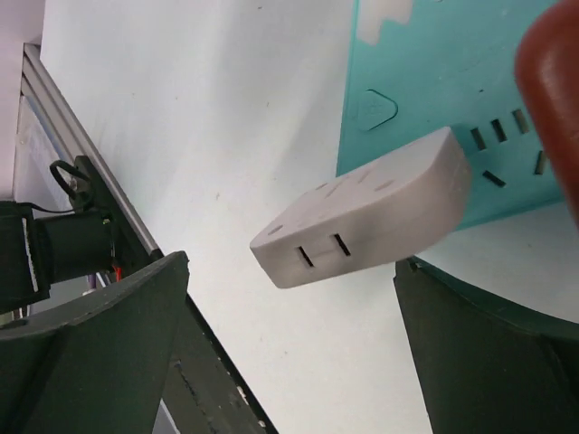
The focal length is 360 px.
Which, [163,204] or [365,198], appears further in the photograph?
[163,204]

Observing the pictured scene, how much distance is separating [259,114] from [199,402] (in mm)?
249

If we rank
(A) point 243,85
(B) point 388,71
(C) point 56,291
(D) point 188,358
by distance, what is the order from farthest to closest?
(C) point 56,291, (D) point 188,358, (A) point 243,85, (B) point 388,71

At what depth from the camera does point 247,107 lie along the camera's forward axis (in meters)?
0.23

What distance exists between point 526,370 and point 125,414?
0.10 metres

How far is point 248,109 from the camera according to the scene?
22.5 cm

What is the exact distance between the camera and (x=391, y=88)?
0.13 m

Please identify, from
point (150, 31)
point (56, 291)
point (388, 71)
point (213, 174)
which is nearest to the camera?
point (388, 71)

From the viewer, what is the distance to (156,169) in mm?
305

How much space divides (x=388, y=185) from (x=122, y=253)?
0.32 m

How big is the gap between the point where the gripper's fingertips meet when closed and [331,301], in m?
0.07

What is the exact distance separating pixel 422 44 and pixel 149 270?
4.90 inches

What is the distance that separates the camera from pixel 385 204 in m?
0.08

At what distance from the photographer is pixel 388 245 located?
87 millimetres

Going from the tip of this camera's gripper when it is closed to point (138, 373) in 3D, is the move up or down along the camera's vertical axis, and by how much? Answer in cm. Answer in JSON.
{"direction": "down", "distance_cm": 2.9}

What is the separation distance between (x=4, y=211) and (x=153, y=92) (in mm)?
150

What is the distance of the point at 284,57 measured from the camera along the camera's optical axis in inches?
7.93

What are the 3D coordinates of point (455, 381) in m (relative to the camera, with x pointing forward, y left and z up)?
(0.093, -0.043, -0.043)

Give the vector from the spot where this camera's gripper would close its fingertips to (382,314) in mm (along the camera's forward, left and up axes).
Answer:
(36, -48, -33)

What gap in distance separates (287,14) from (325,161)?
85 millimetres

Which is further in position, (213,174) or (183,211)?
(183,211)

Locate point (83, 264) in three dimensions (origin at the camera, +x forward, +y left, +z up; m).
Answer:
(0.323, 0.194, -0.041)

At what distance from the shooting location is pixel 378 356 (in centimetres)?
19.1

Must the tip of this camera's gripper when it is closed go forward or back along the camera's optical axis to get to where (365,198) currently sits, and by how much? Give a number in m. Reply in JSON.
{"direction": "back", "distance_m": 0.060}

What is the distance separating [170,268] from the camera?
0.422 ft

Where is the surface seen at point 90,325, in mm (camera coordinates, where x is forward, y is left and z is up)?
(80, 46, -24)

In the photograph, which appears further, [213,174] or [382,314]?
[213,174]
